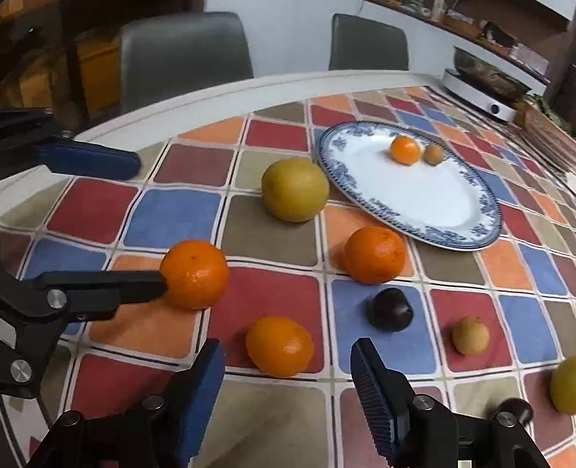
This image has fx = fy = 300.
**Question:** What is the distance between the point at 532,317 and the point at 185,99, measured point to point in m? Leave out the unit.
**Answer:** 0.493

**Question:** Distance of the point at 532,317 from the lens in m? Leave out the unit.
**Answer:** 0.197

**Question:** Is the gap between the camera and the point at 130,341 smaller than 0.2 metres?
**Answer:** yes

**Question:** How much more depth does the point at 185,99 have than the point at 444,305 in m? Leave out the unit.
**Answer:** 0.190

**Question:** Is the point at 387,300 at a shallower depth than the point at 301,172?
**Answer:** yes

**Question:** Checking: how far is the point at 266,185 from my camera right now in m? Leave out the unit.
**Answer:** 0.213

